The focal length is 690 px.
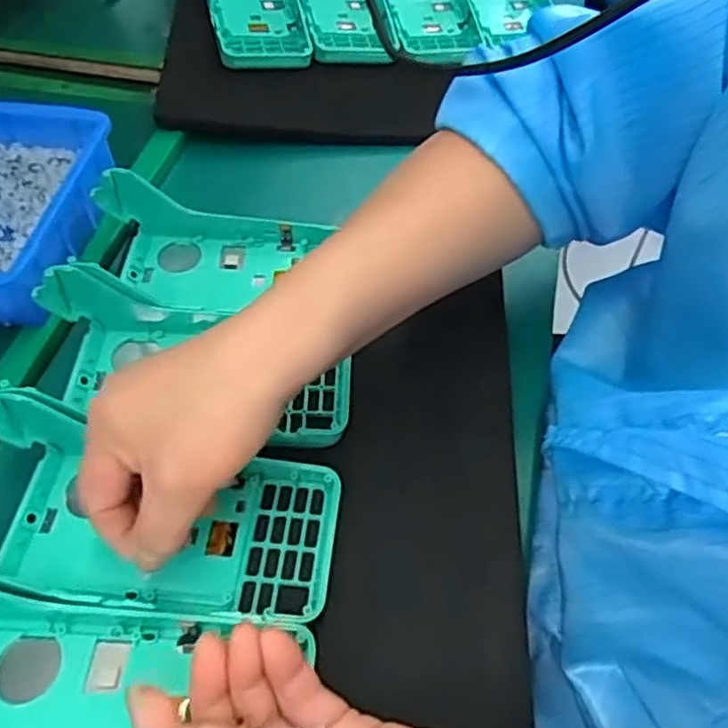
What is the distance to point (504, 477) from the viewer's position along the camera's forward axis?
0.39 metres

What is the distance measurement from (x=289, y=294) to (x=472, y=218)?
92 mm

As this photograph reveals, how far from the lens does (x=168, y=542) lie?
0.970ft

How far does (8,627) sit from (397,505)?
18.6cm

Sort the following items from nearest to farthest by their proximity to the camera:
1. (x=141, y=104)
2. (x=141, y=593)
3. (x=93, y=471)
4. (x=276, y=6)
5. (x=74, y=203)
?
(x=93, y=471) → (x=141, y=593) → (x=74, y=203) → (x=141, y=104) → (x=276, y=6)

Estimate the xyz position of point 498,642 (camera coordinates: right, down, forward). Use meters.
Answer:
(0.066, 0.134, 0.353)

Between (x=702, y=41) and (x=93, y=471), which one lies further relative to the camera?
(x=93, y=471)

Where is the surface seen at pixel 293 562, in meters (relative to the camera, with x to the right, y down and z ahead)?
(-0.033, 0.095, 0.352)

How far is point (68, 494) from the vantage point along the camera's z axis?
0.37m

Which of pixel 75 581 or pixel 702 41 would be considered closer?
pixel 702 41

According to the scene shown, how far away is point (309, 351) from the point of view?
29.0 cm

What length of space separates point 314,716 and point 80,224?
31.2cm

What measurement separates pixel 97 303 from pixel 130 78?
0.27 metres

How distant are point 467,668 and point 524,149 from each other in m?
0.25

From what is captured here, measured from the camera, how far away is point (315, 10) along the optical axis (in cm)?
57.6

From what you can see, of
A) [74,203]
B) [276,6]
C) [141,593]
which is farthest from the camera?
[276,6]

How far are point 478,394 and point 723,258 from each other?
0.17 metres

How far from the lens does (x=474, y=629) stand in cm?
35.7

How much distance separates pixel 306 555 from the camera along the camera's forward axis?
35.4cm

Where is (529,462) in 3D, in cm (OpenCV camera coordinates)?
(9.4, 5.4, 39.4)

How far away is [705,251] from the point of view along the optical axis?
0.27 meters

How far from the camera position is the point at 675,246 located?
279 millimetres

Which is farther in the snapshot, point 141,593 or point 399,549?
point 399,549
